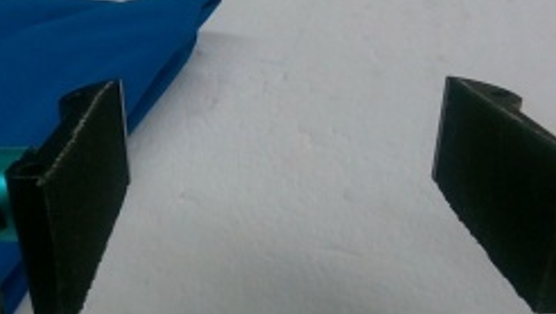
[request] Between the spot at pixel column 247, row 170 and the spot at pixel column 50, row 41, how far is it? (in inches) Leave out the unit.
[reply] 4.2
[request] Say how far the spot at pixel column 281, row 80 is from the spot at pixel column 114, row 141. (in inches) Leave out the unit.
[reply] 4.2
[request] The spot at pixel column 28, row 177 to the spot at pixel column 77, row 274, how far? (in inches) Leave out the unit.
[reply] 0.8
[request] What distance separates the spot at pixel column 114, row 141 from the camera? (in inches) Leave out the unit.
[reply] 3.8
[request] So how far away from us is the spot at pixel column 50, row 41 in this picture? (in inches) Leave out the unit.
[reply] 7.8
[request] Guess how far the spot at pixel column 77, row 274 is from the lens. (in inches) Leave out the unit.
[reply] 3.1
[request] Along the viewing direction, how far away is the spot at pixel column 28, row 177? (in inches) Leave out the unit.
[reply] 2.7
